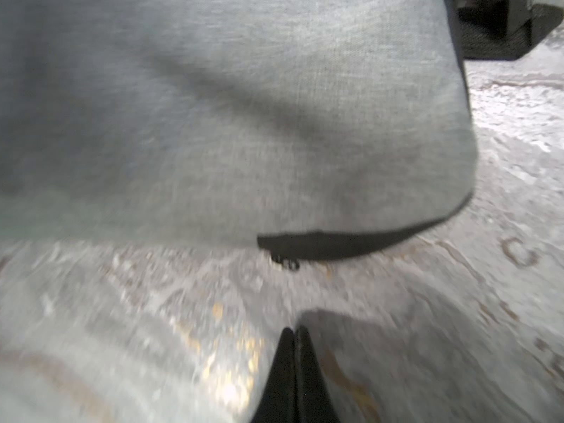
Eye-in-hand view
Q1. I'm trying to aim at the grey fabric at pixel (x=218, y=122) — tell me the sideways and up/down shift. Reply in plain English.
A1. The gripper is lined up with the grey fabric at pixel (x=218, y=122) once it moves 4.0 centimeters left and 7.2 centimeters up.

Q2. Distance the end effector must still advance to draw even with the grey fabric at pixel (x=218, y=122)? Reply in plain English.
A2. The along-axis distance from the fingertips to the grey fabric at pixel (x=218, y=122) works out to 5.5 centimeters.

